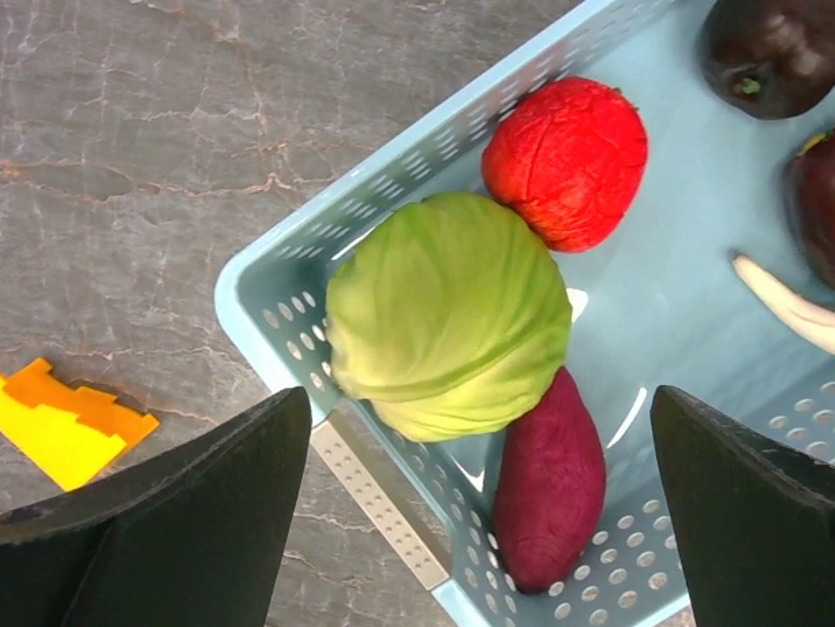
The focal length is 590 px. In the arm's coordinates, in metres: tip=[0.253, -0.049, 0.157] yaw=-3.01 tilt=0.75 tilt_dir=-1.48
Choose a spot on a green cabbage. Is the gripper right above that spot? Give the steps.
Green cabbage: pixel (448, 308)
Going straight down, the gripper lands at: (475, 358)
Error right in the picture ≈ -0.010 m
Error up in the picture ≈ 0.018 m
Picture right, in the arm's axes = (cos(yaw), sin(yaw)) = (cos(-3.01), sin(-3.01)) = (-0.991, -0.131)
Picture up, in the arm's axes = (-sin(yaw), cos(yaw)) = (0.131, -0.991)
Move = error right × picture right + error up × picture up = -0.010 × (-0.991, -0.131) + 0.018 × (0.131, -0.991) = (0.012, -0.017) m
Goal = tip + move = (0.253, -0.049) + (0.012, -0.017) = (0.265, -0.066) m
Length of the move = √(0.012² + (-0.017)²) = 0.021 m
Lined up (within 0.02 m)? 0.021 ≥ 0.02, so no
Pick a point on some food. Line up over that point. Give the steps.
Food: pixel (565, 156)
Going straight down, the gripper lands at: (475, 358)
Error right in the picture ≈ 0.034 m
Error up in the picture ≈ 0.071 m
Picture right, in the arm's axes = (cos(yaw), sin(yaw)) = (cos(-3.01), sin(-3.01)) = (-0.991, -0.131)
Picture up, in the arm's axes = (-sin(yaw), cos(yaw)) = (0.131, -0.991)
Move = error right × picture right + error up × picture up = 0.034 × (-0.991, -0.131) + 0.071 × (0.131, -0.991) = (-0.024, -0.075) m
Goal = tip + move = (0.253, -0.049) + (-0.024, -0.075) = (0.229, -0.124) m
Length of the move = √((-0.024)² + (-0.075)²) = 0.079 m
Lined up to begin with (within 0.02 m)? 0.079 ≥ 0.02, so no
